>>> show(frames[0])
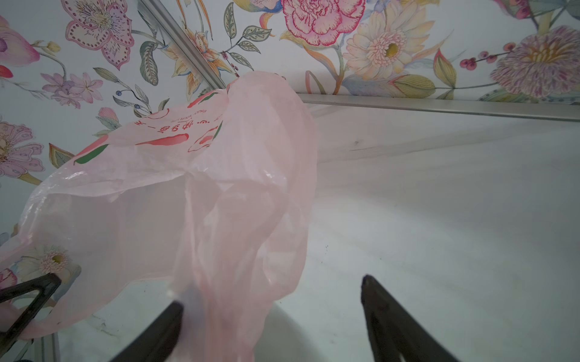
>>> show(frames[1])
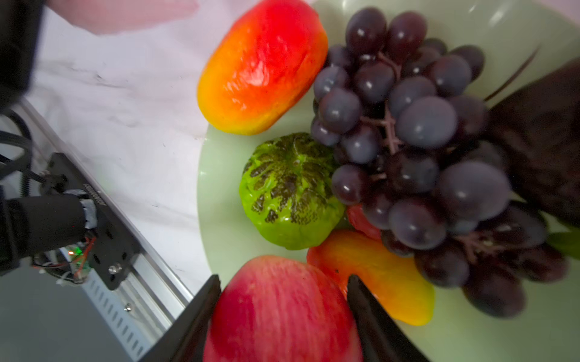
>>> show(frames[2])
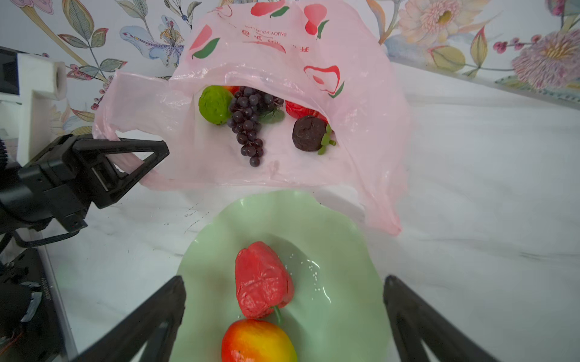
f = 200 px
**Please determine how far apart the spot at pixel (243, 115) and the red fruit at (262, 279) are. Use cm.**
26.8 centimetres

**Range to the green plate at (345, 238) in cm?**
22.5 centimetres

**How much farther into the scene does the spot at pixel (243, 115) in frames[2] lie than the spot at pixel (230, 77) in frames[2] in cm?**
14.4 centimetres

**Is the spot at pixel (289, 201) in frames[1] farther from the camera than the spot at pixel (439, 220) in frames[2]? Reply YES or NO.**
NO

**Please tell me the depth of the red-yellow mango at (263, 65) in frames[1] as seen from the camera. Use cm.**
9.2 centimetres

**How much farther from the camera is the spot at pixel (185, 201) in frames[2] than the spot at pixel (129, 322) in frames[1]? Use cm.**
10.1 centimetres

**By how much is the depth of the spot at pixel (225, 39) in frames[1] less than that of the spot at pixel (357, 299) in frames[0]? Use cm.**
14.9 centimetres

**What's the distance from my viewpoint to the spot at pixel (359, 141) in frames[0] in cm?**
35.5 centimetres

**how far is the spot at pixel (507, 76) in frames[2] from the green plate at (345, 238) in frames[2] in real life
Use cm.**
45.2 centimetres

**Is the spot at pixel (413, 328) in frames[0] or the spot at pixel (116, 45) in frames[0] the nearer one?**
The spot at pixel (413, 328) in frames[0]

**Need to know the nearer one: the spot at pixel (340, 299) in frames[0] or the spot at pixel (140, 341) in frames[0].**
The spot at pixel (140, 341) in frames[0]

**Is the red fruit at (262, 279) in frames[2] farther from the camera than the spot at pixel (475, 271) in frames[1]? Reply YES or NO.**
YES

